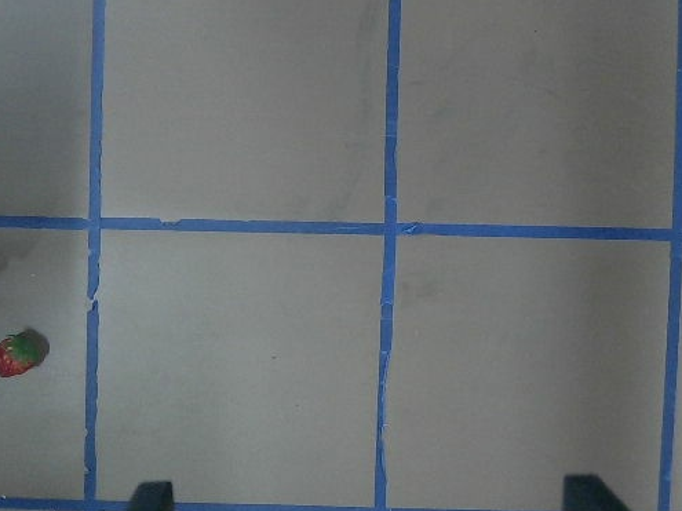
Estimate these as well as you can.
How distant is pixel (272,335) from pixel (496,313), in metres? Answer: 0.187 m.
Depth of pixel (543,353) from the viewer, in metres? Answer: 0.537 m.
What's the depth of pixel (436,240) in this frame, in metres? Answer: 0.533 m.
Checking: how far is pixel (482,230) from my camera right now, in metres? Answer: 0.534 m.
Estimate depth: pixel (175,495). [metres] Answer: 0.528 m.
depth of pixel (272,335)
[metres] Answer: 0.529 m.
